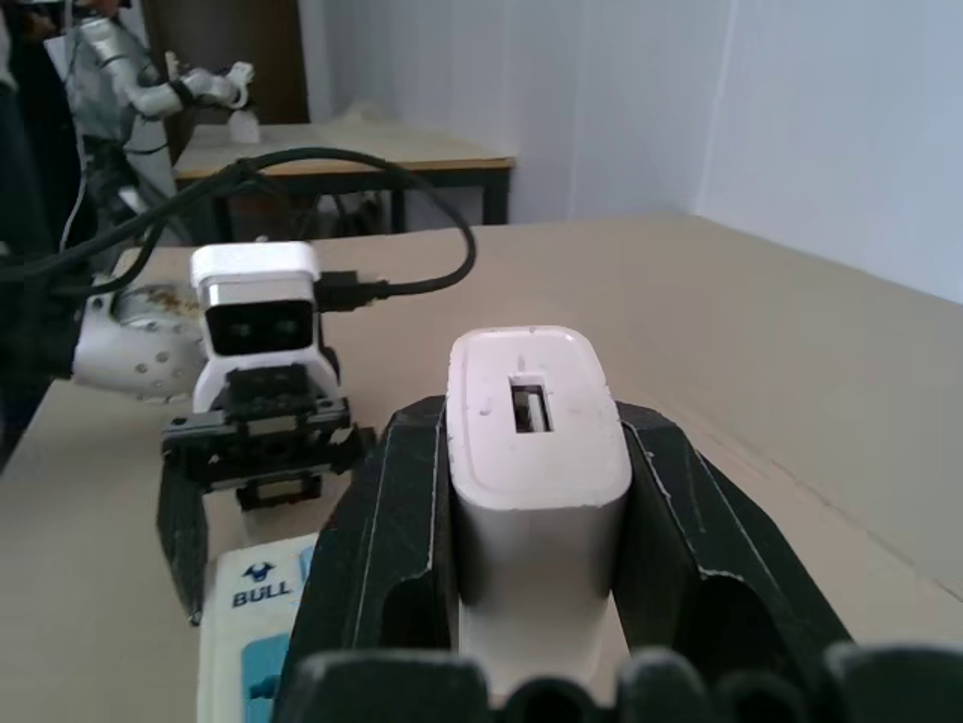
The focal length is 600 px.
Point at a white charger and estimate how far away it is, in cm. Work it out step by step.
Location: (539, 463)
Opposite edges: (459, 513), (623, 504)
Apparent size = √((623 - 459)² + (513 - 504)²) = 164 px
True size ≈ 1.9 cm
Distance = focal length · true size / apparent size = 600 · 1.9 / 164 = 7.0 cm
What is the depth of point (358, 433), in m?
0.27
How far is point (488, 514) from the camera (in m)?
0.07
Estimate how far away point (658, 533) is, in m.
0.06
